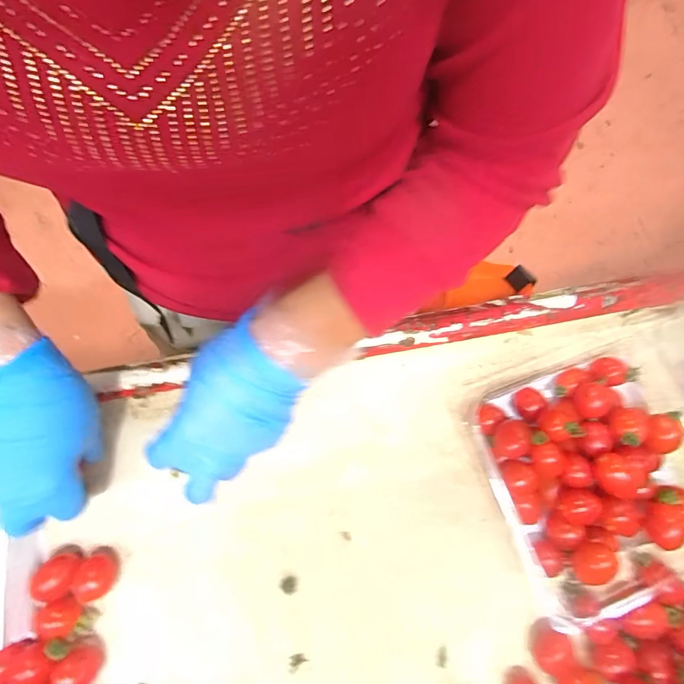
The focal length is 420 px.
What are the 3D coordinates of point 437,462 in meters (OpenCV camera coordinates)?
(0.085, 0.105, 0.374)

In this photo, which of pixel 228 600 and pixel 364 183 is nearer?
pixel 364 183

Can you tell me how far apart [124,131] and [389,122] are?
11.5 cm

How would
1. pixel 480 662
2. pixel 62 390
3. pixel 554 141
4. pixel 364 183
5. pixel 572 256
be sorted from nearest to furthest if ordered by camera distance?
pixel 554 141
pixel 364 183
pixel 62 390
pixel 480 662
pixel 572 256

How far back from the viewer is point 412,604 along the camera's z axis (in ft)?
1.163

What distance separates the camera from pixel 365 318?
0.856ft

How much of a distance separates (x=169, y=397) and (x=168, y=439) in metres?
0.107

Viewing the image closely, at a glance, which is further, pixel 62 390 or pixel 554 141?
pixel 62 390

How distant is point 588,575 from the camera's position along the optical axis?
12.73 inches

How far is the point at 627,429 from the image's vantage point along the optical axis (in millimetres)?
326

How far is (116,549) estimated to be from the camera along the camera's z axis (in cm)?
36.7

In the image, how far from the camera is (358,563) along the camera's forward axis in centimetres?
35.9

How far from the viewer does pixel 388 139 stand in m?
0.210

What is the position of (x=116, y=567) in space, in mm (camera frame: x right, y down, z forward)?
(-179, 179, 363)

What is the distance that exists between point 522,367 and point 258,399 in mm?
254

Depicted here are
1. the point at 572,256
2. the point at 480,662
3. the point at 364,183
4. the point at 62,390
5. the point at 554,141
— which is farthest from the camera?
the point at 572,256

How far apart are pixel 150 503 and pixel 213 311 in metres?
0.172

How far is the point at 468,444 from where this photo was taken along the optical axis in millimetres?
376

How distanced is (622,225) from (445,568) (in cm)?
170.9

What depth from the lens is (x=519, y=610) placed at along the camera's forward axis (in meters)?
0.344

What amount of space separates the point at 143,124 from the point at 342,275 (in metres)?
0.128

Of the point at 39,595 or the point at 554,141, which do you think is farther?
the point at 39,595

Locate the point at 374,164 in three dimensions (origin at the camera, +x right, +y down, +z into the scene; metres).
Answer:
(0.019, -0.103, 0.234)
